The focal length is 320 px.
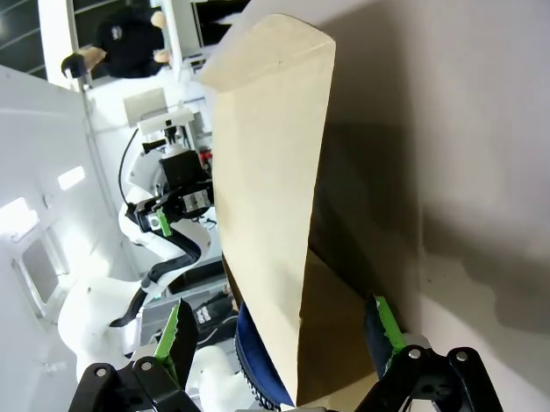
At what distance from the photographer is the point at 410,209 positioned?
161 millimetres

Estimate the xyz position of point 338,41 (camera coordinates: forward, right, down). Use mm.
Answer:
(173, 38, -99)

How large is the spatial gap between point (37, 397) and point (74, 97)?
174.62 inches

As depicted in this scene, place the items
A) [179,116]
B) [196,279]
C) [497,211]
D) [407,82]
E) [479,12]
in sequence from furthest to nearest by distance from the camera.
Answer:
[196,279], [179,116], [407,82], [497,211], [479,12]

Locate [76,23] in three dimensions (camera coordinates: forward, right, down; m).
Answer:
(4.251, -3.542, -3.303)

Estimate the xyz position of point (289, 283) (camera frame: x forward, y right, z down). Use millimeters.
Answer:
(154, 7, 38)

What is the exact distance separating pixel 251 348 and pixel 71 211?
4040 mm

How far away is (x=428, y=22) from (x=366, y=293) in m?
0.200

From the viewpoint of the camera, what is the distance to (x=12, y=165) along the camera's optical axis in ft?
7.266

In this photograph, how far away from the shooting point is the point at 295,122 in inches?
5.51

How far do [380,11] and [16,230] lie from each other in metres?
2.997

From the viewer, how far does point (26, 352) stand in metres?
1.660

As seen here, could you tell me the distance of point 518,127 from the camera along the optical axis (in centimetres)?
8.3

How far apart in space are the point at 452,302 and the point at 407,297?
0.140 feet

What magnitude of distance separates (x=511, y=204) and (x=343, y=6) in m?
0.134

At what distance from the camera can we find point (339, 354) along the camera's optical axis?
7.41 inches

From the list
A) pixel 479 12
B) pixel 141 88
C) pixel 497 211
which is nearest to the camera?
pixel 479 12

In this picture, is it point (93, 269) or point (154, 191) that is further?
point (93, 269)

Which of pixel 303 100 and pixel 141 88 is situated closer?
pixel 303 100

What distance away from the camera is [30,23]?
12.269 feet

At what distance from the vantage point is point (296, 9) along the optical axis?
203 mm

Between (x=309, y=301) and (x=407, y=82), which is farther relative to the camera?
(x=309, y=301)

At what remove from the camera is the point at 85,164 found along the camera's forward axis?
4.360m
